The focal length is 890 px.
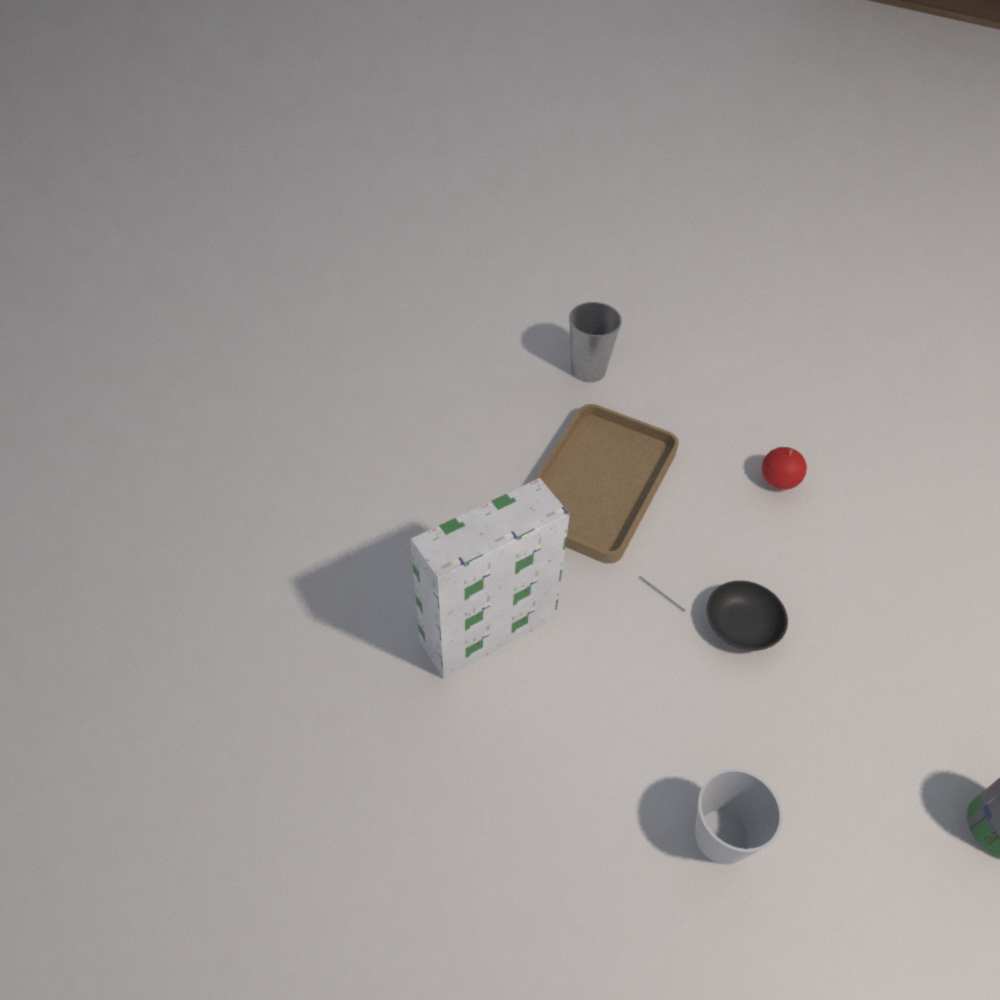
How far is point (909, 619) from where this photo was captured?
1.142 metres

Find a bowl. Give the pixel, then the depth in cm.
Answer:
(747, 615), 113.6 cm

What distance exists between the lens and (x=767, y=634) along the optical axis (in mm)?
1117

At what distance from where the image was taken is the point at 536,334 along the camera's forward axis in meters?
1.467

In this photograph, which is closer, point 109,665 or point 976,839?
point 976,839

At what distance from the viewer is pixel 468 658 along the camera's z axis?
1.073 meters

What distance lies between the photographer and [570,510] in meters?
1.236

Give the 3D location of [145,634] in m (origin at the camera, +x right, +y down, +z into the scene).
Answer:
(-0.438, 0.166, 1.105)

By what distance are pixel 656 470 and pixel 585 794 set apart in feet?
1.604

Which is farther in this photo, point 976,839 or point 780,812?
point 976,839

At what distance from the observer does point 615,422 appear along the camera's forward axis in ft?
4.394

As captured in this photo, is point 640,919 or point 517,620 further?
point 517,620

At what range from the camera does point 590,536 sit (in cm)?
120.9

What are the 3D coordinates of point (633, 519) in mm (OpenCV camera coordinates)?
(183, 27, 1229)

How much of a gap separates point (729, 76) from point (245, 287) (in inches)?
48.48

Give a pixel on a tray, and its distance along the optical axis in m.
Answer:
(606, 478), 1.274 m

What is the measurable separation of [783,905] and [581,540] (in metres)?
0.484

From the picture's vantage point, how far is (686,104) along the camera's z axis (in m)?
1.943

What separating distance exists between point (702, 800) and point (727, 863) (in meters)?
0.079
